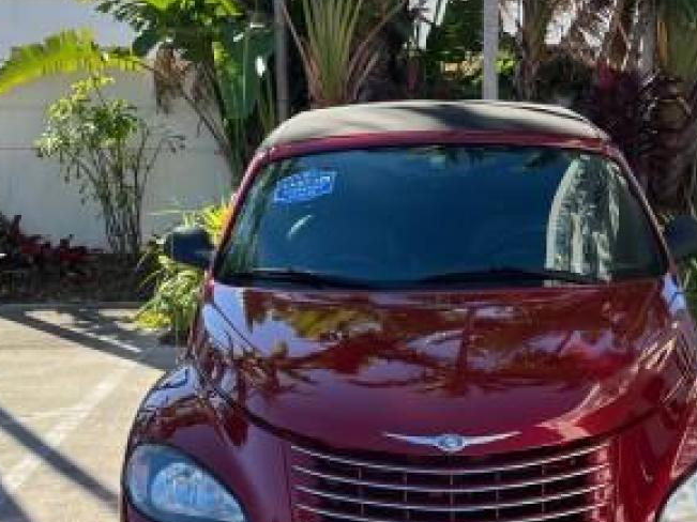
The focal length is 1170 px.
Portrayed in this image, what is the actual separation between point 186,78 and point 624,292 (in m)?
7.80

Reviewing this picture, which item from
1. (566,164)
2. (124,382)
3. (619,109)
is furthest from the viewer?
(619,109)

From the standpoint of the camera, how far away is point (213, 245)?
5.04 meters

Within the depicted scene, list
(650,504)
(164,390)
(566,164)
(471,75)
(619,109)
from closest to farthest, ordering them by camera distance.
(650,504), (164,390), (566,164), (619,109), (471,75)

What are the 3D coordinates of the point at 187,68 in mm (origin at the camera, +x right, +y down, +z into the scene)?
(-1506, -1791, 11210)

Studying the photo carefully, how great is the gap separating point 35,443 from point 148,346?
234 centimetres

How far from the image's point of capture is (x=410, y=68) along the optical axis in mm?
10920

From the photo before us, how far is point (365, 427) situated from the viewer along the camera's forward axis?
3232 millimetres

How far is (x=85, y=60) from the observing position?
36.0 feet

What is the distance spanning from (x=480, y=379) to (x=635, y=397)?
46 cm

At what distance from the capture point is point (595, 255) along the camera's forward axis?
4.43 meters

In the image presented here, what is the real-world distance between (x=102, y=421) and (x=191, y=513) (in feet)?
11.7

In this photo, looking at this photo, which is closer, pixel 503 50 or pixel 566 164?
pixel 566 164

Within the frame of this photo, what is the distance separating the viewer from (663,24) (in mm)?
10410

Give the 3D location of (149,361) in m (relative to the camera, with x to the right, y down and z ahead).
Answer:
(-1.40, 0.71, 8.22)

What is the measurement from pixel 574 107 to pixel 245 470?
24.7 ft

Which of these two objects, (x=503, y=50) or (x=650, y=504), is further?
(x=503, y=50)

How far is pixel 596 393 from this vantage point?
3.37 meters

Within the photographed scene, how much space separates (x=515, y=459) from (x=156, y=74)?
28.6 ft

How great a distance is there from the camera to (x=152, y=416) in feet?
12.3

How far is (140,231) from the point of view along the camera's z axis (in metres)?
11.5

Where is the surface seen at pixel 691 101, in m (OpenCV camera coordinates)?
(3.02, -1.40, 10.40)

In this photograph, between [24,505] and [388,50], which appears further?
[388,50]
